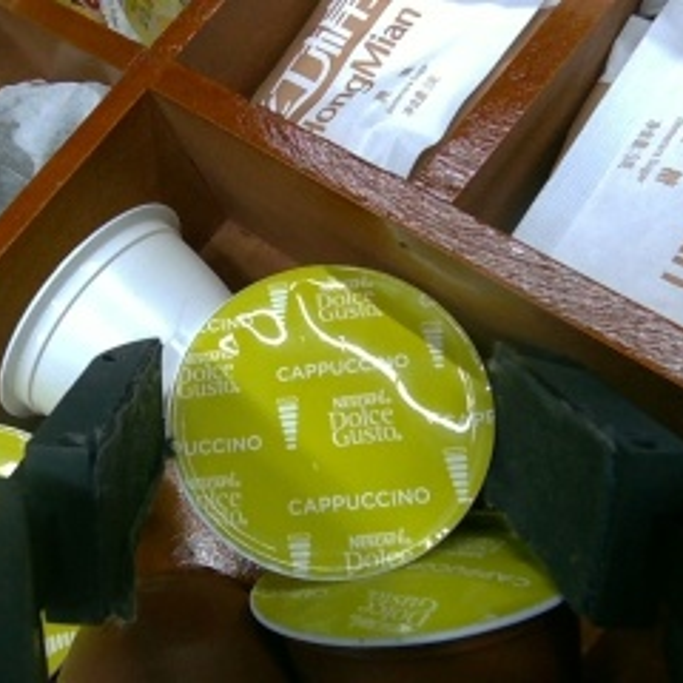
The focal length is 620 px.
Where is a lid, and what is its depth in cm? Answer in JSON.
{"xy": [331, 402], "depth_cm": 10.0}
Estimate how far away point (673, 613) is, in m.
0.065
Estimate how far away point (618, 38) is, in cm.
10.5
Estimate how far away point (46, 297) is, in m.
0.108
